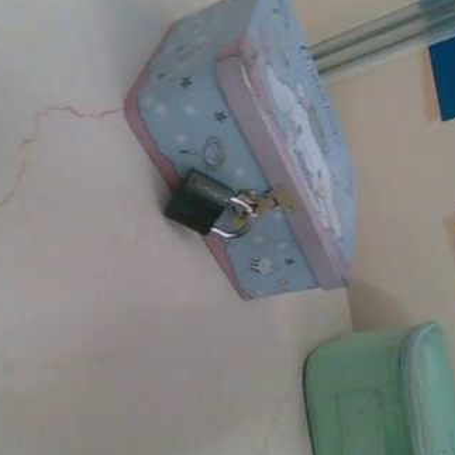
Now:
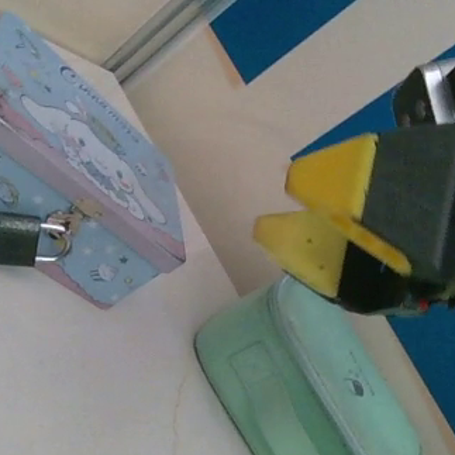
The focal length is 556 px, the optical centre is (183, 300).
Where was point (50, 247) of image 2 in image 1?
[228, 222]
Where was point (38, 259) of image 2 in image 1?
[213, 230]
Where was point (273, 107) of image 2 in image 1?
out of view
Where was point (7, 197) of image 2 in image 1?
[211, 159]
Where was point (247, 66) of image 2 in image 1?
[451, 103]
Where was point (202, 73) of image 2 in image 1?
[400, 94]
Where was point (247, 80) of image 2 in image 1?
[445, 117]
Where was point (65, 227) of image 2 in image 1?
[252, 209]
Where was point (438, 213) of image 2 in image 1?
out of view
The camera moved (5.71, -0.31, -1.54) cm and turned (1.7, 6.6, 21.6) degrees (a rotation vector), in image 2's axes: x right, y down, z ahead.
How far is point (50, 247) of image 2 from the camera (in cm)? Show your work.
Match in image 1: (228, 222)
Lens distortion: small
Without the rotation = (228, 222) rotated by (-1.7, -6.6, -21.6) degrees = (137, 239)
Parallax in x = 137 - 50 = 87 px
Pixels from centre = 137 - 183 = -46 px
Depth = (focal length * move right - pixels from centre * move ahead) / parallax = (556 * 5.71 - (-46) * (-1.54)) / 87 = (3174.76 - 70.84) / 87 = 3103.92 / 87 = 35.7 cm
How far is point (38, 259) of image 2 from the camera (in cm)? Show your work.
Match in image 1: (213, 230)
Lens distortion: small
Without the rotation = (213, 230) rotated by (-1.7, -6.6, -21.6) degrees = (126, 252)
Parallax in x = 126 - 38 = 88 px
Pixels from centre = 126 - 183 = -57 px
Depth = (focal length * move right - pixels from centre * move ahead) / parallax = (556 * 5.71 - (-57) * (-1.54)) / 88 = (3174.76 - 87.78) / 88 = 3086.98 / 88 = 35.1 cm
